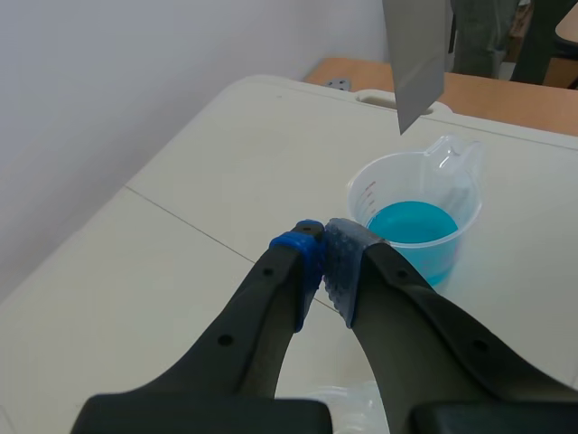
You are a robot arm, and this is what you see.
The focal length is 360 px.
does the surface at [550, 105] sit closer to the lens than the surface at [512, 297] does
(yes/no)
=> no
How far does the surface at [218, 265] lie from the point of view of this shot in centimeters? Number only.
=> 37.4
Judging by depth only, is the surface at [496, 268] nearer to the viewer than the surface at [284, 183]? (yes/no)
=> yes
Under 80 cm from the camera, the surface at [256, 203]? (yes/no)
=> yes
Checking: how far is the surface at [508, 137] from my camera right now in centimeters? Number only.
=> 36.3
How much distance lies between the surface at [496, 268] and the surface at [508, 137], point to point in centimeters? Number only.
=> 15.3
